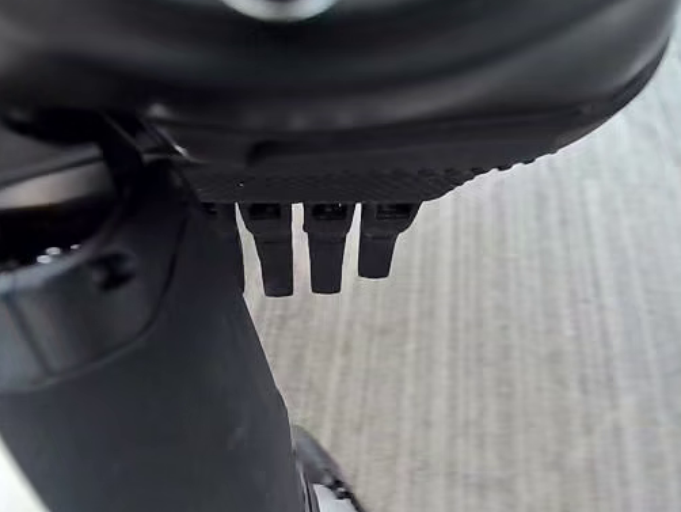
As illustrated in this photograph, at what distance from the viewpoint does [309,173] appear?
71 millimetres

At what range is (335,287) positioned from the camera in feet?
0.563

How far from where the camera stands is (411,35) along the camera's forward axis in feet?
0.158

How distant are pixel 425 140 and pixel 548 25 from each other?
0.020 meters

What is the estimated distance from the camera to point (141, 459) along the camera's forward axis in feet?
0.192

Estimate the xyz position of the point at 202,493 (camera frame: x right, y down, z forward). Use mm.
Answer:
(-23, 40, 68)

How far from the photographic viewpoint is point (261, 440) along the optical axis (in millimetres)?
75

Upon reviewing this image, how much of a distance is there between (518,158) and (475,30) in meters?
0.027

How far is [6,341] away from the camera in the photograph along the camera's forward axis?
0.149 feet

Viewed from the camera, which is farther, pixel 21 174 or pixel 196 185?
pixel 196 185

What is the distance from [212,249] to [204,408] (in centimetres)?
2.5

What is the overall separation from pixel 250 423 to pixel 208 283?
27 mm

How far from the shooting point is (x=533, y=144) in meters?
0.066

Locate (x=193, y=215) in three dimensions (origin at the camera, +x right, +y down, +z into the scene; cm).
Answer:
(-2.3, -0.6, 6.3)

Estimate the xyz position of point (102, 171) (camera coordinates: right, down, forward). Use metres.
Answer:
(-0.031, -0.011, 0.051)

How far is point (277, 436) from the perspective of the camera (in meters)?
0.082

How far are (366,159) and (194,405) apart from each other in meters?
0.047

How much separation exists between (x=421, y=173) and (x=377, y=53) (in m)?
0.041

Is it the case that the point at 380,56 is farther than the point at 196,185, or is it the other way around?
the point at 196,185

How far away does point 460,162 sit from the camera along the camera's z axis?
0.227 feet

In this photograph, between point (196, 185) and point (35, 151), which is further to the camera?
point (196, 185)
